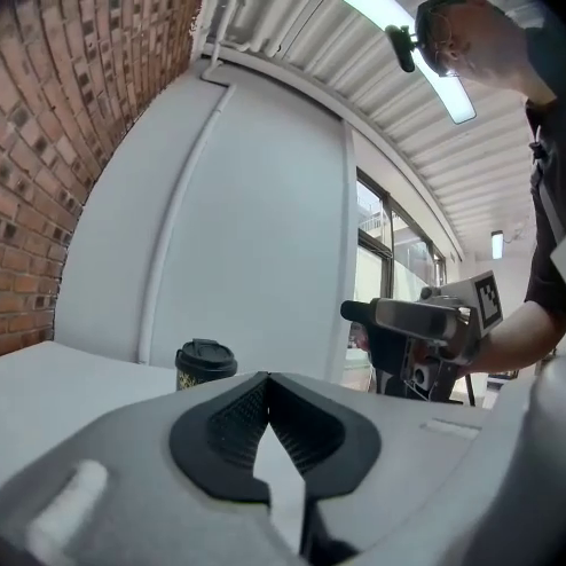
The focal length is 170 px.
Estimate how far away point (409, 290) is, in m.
1.958
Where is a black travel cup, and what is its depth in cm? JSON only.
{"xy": [202, 361], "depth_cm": 20.0}
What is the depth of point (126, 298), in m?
0.538
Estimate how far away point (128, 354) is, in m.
0.526
